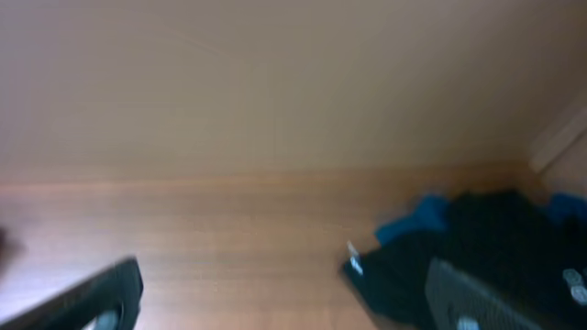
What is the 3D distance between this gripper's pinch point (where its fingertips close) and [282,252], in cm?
44.4

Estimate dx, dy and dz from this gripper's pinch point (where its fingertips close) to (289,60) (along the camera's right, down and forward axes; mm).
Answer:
(-2, -194, 361)

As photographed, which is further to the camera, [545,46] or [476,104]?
[476,104]

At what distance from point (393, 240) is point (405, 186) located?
13.7 centimetres

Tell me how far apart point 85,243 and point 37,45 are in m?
0.335

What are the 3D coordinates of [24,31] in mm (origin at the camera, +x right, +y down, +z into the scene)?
(-361, -179, 400)

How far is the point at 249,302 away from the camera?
1.537 ft

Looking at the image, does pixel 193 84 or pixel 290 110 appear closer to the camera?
pixel 193 84

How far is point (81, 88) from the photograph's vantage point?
1.561 ft

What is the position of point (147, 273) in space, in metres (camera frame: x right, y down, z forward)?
(-0.243, 0.186, 0.500)

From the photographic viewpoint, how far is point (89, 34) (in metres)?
0.407

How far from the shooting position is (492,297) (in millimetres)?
68

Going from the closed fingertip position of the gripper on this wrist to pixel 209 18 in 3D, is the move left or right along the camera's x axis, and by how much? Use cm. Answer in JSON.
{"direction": "left", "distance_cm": 10.9}

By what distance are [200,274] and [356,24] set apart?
0.461 m

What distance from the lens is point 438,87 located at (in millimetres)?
510

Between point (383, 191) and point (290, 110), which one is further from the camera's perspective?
point (383, 191)

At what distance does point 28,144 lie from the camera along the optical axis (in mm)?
567

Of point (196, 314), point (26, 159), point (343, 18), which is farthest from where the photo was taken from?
point (26, 159)

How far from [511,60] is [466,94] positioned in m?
0.079

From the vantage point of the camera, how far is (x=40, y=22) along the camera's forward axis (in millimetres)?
391

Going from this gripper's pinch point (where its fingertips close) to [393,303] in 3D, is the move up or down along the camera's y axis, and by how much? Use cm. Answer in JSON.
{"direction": "down", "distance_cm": 18.3}

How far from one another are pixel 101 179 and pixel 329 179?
489 mm

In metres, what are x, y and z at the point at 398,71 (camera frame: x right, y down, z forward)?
(0.175, -0.151, 0.481)

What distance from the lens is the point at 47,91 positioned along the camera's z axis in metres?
0.476

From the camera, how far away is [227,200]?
0.595m

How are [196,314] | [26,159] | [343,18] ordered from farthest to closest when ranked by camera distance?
[26,159] > [196,314] > [343,18]

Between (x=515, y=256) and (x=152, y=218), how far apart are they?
0.649 m
